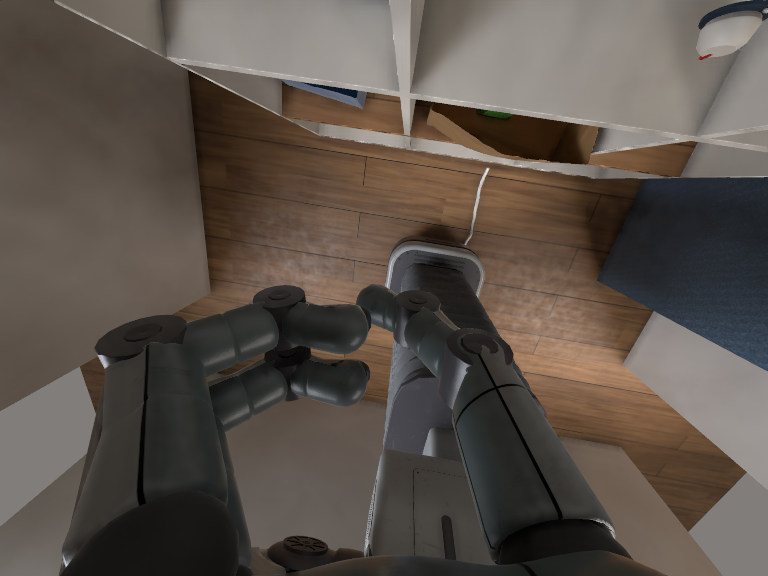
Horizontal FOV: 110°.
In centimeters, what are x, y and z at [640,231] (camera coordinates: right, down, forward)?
(122.3, -26.9, 129.2)

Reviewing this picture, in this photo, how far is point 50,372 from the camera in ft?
3.191

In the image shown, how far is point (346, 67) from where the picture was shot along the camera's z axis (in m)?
0.476

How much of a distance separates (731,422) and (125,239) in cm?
268.1

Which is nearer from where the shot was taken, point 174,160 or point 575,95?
point 575,95

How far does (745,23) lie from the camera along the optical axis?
26.9 centimetres

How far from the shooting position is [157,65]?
116.8 cm

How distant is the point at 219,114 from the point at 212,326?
1.770 meters

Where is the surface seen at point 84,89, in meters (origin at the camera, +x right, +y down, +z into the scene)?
(-1.030, -0.683, 0.932)

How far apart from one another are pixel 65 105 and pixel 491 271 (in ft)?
6.099

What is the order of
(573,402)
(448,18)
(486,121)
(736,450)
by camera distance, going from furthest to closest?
(573,402)
(736,450)
(486,121)
(448,18)

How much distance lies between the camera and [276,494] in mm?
1342

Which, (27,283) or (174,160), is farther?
(174,160)

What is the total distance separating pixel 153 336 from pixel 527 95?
2.004ft

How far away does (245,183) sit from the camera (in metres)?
1.493

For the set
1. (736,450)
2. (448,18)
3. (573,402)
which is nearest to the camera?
(448,18)

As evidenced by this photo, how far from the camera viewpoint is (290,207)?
4.986 feet

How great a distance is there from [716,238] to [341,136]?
1548 mm

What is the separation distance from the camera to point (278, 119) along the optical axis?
4.474ft

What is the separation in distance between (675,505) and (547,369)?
170.3 cm

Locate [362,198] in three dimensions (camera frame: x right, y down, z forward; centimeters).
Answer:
(-11.6, -48.5, 146.8)

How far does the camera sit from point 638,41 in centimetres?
43.0
